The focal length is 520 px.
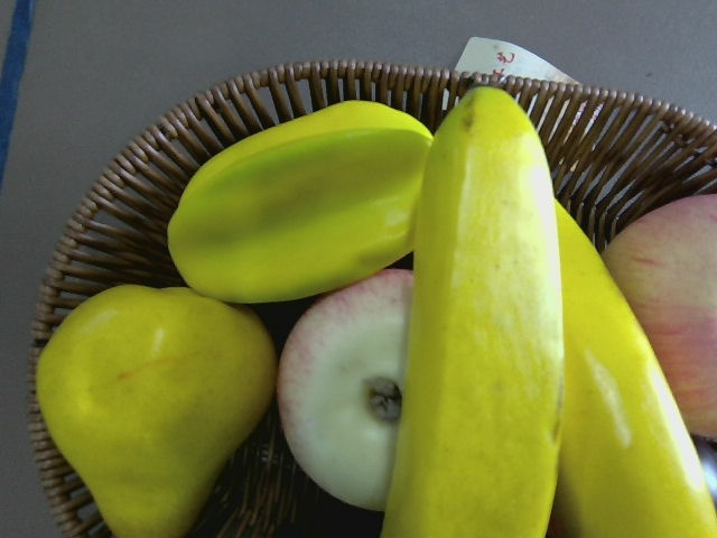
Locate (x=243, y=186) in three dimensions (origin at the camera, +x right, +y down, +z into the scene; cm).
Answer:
(-3.7, -2.5, 16.3)

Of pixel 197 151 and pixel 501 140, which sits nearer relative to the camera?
pixel 501 140

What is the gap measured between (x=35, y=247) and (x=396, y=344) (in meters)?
0.179

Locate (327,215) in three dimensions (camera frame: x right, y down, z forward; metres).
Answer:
(-0.010, -0.016, 0.165)

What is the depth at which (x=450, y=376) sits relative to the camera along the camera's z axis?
121 mm

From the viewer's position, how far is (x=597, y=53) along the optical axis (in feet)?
0.791

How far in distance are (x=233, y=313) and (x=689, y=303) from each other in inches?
5.54

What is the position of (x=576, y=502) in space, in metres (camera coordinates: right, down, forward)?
(0.056, 0.061, 0.133)

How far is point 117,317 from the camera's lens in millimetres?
155

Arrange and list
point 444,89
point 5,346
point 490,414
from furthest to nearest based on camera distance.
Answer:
point 5,346 → point 444,89 → point 490,414

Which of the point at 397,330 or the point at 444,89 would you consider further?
the point at 444,89

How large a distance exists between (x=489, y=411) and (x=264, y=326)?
0.309 ft

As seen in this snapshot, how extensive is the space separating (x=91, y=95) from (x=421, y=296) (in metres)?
0.194

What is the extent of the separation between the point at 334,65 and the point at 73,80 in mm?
131

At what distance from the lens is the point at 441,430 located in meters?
0.120

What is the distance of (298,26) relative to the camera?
0.241 meters

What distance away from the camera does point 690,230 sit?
0.524ft

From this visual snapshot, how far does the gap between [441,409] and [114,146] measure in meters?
0.195

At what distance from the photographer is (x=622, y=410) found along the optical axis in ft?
0.438

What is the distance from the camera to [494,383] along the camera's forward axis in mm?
117

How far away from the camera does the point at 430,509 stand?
4.68 inches

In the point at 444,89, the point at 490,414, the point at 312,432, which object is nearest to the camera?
the point at 490,414
